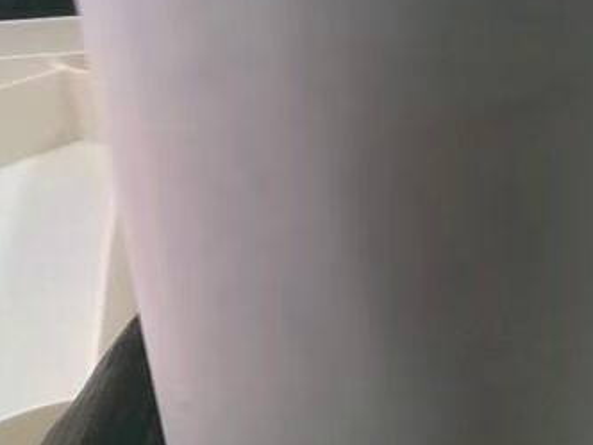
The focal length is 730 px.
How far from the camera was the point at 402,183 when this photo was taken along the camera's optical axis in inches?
2.17

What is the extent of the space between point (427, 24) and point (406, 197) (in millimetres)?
13

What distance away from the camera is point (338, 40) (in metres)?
0.052

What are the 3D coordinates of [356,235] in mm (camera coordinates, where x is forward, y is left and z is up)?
(57, -5, -1)

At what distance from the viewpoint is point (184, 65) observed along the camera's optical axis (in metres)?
0.055

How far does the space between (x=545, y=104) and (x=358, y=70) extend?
1.4cm

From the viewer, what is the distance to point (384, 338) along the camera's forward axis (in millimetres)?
61

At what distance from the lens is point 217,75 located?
2.16 inches

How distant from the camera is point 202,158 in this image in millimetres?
58

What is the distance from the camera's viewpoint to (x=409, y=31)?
51 mm

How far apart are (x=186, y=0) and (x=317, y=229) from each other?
0.065 ft

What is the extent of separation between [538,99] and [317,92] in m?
0.016

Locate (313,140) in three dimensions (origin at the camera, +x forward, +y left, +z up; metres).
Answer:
(0.055, -0.001, 0.006)

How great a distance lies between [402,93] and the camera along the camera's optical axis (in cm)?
5.2

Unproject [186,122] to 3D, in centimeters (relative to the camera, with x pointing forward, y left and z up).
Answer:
(5.8, 0.9, 0.8)

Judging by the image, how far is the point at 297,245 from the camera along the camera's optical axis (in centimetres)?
5.9
